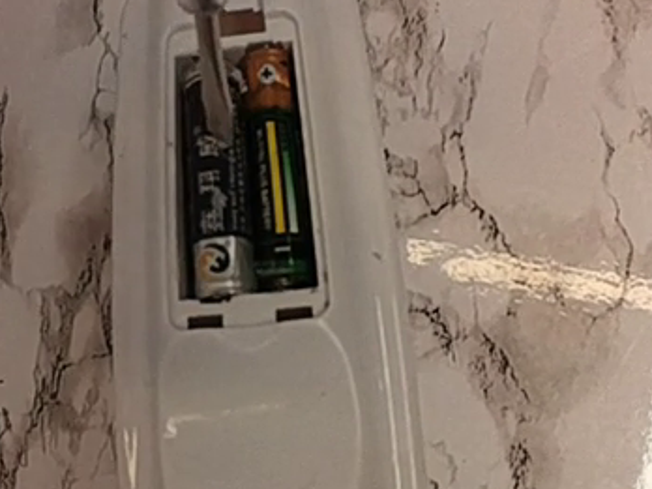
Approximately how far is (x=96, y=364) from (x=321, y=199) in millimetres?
140

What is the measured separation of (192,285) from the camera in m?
0.10

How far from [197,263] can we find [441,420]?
118 mm

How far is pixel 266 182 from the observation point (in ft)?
0.33

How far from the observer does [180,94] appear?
0.350ft

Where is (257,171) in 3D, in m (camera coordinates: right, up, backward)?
(-0.011, 0.012, -0.102)

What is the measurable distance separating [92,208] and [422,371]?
124 mm

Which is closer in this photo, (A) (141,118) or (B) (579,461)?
(A) (141,118)

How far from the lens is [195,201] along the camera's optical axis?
0.327ft

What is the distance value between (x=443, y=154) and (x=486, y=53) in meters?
0.04

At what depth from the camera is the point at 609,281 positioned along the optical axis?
18.2 cm

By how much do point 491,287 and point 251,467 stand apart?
120mm

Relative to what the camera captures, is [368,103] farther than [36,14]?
No

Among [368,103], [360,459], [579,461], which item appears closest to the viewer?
[360,459]

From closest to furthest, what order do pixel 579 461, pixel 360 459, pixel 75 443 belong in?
pixel 360 459 → pixel 579 461 → pixel 75 443

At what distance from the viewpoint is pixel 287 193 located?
0.10 metres

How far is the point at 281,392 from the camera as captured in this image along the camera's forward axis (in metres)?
0.09

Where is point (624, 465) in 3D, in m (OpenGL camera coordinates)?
(0.095, -0.069, -0.177)

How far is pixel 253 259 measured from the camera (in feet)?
0.32

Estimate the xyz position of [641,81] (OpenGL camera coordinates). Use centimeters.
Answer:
(10.4, 5.2, -18.5)

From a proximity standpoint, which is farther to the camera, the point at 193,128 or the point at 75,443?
the point at 75,443

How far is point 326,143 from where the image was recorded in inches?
4.04
